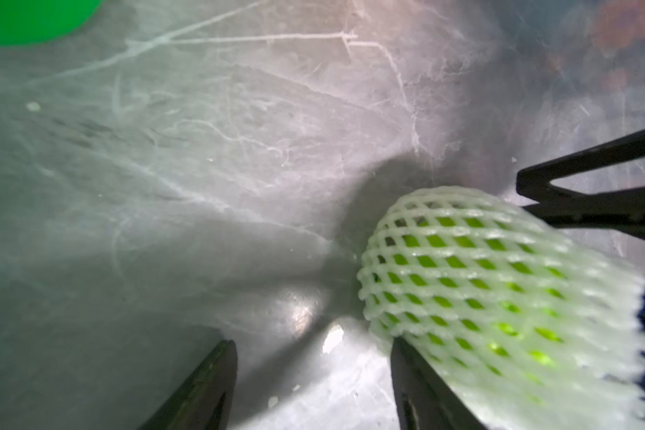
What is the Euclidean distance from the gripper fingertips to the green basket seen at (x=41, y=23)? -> 0.134 m
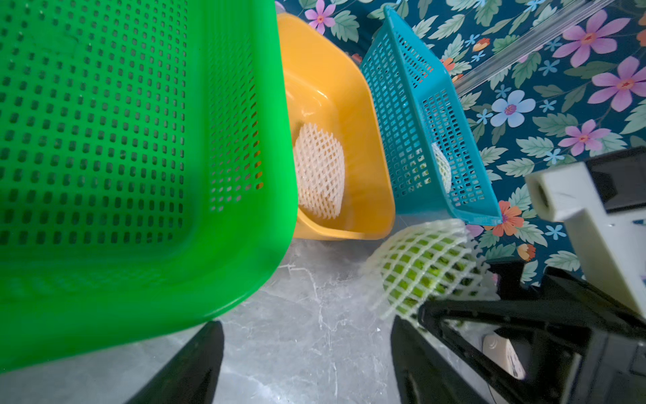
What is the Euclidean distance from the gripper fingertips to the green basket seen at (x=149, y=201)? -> 0.154 m
